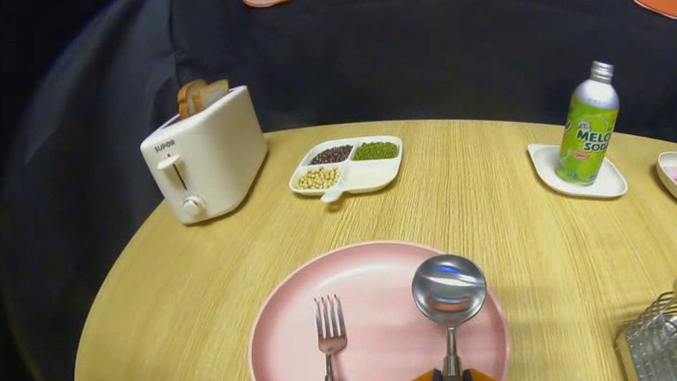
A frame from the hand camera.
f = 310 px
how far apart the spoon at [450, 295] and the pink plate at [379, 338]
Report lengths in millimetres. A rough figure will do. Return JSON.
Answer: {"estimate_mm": 109}
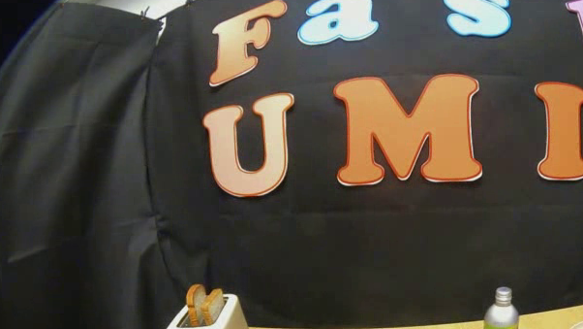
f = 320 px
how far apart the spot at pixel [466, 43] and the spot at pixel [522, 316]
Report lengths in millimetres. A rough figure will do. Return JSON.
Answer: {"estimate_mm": 840}
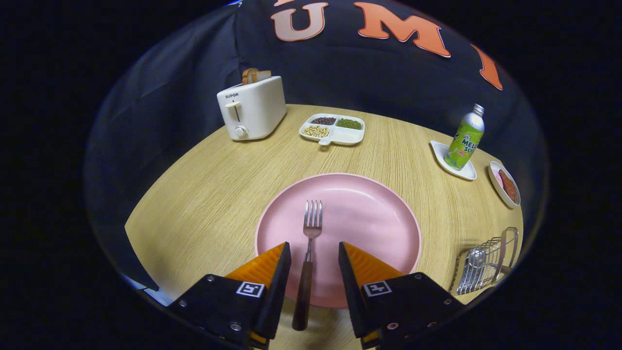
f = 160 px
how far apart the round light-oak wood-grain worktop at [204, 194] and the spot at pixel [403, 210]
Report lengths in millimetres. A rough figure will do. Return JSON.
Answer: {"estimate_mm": 324}
